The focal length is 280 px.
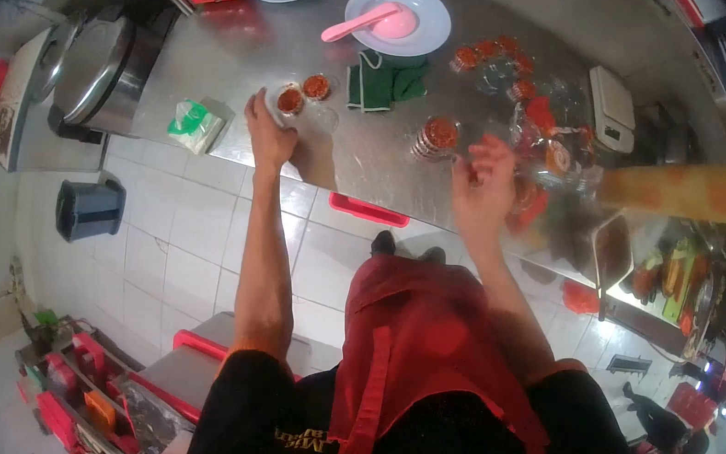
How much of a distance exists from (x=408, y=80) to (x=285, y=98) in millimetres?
245

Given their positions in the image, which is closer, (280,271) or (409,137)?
(280,271)

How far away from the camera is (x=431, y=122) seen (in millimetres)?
403

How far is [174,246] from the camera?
1.443 metres

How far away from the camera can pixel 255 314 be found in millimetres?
337

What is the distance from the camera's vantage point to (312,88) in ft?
1.657

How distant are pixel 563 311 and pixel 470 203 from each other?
1.977 metres

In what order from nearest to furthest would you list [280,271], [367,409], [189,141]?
[367,409] → [280,271] → [189,141]

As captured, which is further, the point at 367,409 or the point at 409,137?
the point at 409,137

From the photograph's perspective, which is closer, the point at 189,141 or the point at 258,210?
the point at 258,210

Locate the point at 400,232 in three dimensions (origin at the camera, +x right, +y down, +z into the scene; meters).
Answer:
(0.189, 0.027, 1.434)

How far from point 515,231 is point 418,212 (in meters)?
0.230

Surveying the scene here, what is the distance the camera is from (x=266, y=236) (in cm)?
38.2

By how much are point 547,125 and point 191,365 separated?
1319mm

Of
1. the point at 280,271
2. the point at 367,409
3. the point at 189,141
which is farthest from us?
the point at 189,141

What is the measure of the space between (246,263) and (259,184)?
11.9 cm

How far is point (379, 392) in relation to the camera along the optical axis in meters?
0.248

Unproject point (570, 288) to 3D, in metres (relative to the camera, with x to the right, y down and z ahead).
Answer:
(1.066, 0.301, 1.149)

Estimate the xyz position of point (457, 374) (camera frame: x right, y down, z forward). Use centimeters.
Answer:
(9.8, 15.2, 25.4)

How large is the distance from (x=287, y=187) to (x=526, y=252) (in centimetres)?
121.5

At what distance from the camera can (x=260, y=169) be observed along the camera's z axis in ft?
1.345

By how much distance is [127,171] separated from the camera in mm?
1345

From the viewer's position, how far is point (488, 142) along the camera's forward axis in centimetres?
32.8
